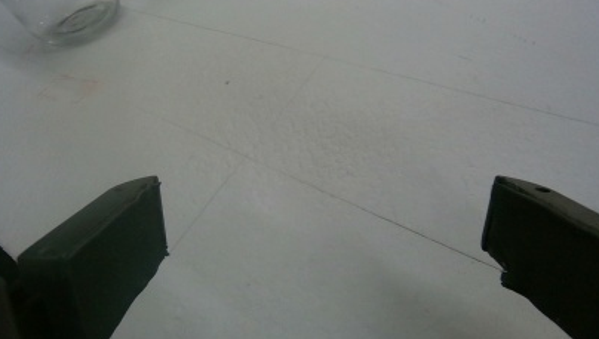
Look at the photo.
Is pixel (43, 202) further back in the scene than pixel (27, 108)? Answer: No.
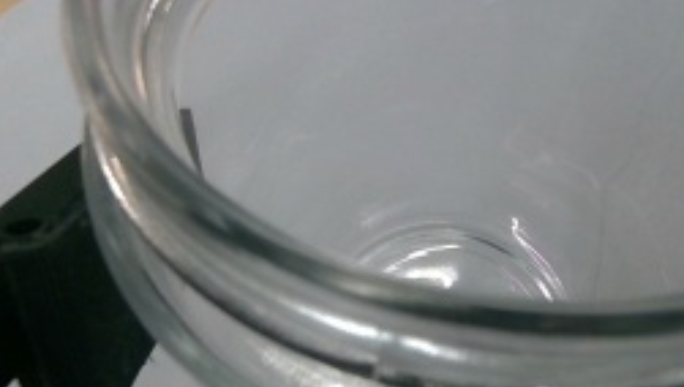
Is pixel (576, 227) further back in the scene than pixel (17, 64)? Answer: No.
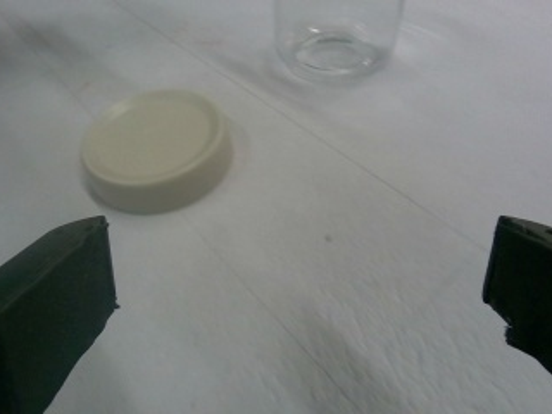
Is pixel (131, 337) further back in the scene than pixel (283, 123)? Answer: No.
